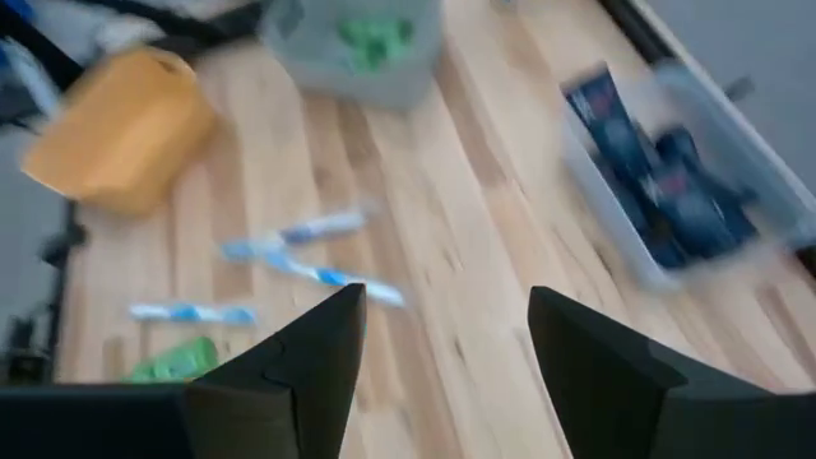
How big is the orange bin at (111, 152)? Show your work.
True size: about 20.5 cm
Opposite edges: (80, 201), (178, 58)
Size in pixels = sqrt((178 - 80)^2 + (201 - 58)^2) = 173 px
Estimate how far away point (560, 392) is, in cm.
8.8
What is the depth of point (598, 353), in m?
0.072
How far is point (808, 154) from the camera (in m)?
0.394
